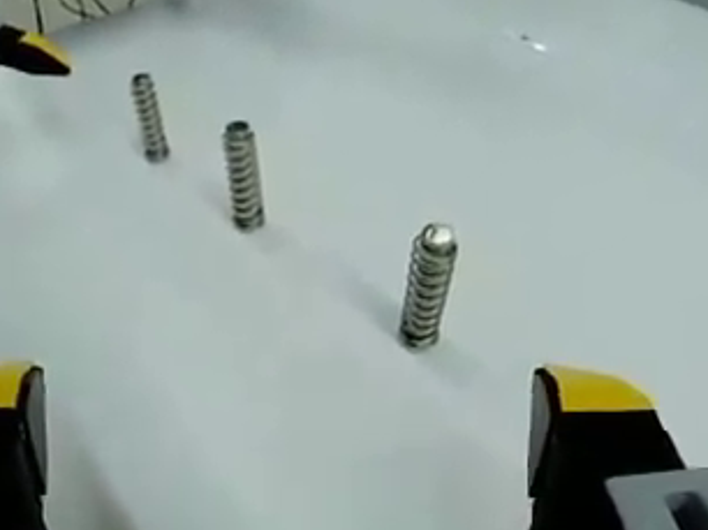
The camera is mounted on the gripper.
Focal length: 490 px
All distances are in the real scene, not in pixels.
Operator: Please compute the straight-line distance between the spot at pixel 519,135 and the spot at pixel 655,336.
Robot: 18.2 cm
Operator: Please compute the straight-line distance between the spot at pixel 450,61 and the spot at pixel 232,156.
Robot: 29.2 cm
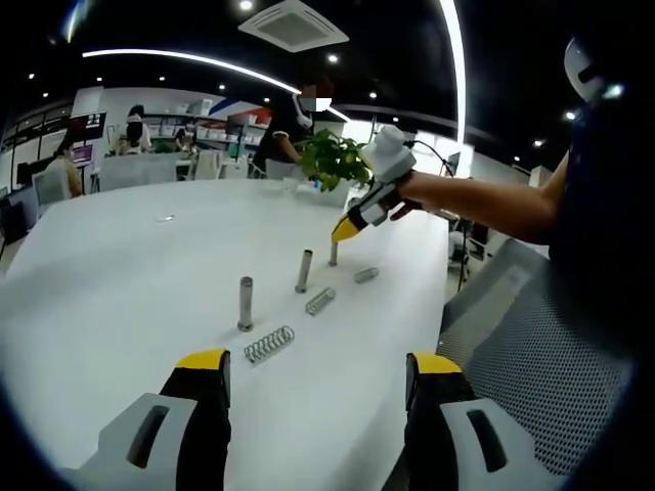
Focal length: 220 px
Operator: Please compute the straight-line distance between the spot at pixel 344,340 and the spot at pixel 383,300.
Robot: 11.4 cm
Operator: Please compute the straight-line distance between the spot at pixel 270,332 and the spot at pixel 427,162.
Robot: 534.7 cm
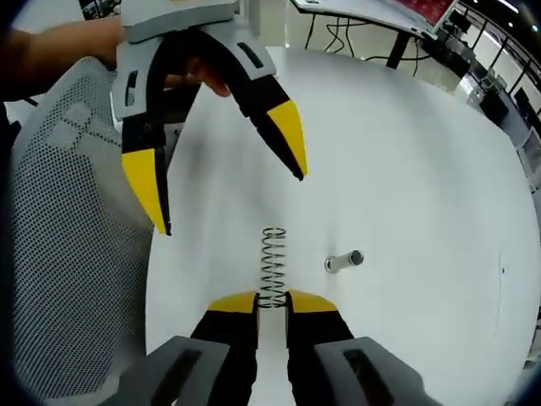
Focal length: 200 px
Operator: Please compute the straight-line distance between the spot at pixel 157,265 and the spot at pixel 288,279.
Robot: 13.5 cm
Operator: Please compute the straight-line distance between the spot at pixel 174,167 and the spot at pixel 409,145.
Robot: 33.4 cm
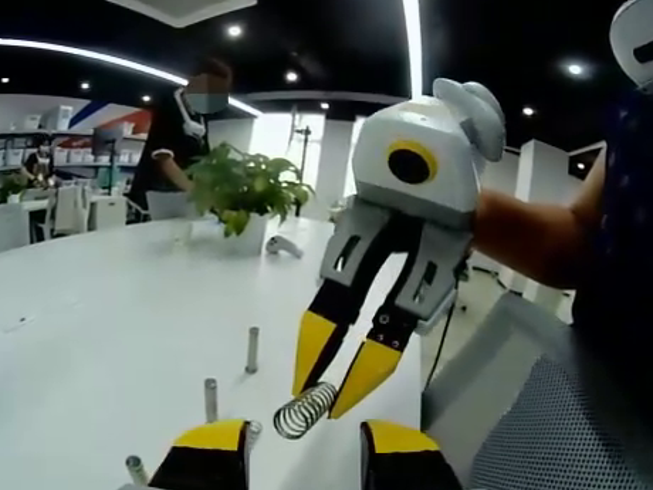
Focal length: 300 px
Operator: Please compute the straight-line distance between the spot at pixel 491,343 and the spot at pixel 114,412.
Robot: 41.0 cm
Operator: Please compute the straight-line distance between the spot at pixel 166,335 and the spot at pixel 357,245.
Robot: 33.3 cm
